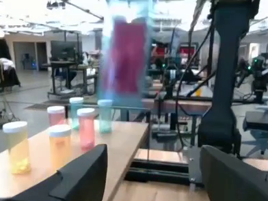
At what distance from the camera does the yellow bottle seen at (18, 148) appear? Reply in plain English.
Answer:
I'd say 26.7cm.
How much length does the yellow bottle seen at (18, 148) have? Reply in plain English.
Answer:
Somewhere around 6.5cm.
